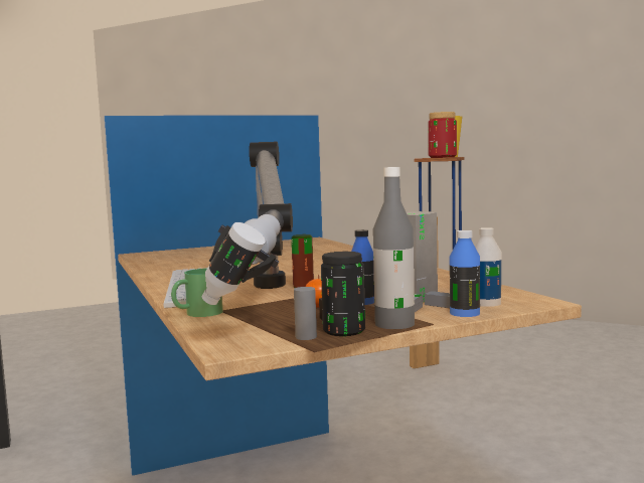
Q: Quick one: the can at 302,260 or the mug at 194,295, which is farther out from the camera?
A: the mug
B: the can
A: B
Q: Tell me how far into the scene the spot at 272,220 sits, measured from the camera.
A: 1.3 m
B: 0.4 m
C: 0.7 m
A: A
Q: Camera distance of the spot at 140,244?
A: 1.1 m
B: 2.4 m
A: B
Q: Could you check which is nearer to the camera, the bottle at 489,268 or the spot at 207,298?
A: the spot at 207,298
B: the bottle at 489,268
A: A
